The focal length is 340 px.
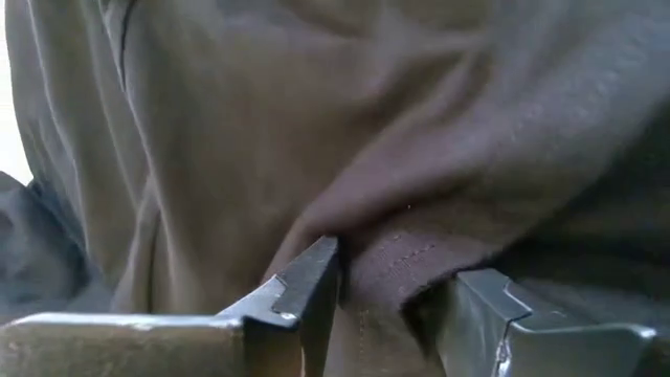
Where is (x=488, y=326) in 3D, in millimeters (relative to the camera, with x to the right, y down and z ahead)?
(28, 25, 62)

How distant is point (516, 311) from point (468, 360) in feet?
0.061

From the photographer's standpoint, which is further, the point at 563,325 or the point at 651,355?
the point at 563,325

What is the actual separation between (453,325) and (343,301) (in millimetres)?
33

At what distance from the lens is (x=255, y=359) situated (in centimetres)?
4.0

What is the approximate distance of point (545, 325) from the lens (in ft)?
0.180

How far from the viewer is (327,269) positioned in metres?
0.081

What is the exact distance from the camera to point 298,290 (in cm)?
6.8

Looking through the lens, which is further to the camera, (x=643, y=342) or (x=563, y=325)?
(x=563, y=325)

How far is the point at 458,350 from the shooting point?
76 millimetres

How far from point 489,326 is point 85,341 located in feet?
0.202

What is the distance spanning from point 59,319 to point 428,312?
82 mm

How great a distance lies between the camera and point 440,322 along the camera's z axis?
86 mm

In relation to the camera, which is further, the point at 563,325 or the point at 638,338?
the point at 563,325

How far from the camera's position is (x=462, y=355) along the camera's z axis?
0.074 meters

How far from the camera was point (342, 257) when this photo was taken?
0.336 feet

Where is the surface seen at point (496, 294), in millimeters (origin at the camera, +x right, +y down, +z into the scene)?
(31, 20, 66)

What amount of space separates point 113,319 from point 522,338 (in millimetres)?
56

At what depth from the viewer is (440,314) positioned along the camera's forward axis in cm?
8.6

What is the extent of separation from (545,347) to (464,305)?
25mm

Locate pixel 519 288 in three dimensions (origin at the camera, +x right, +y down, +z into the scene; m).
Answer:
(0.037, 0.020, 0.068)
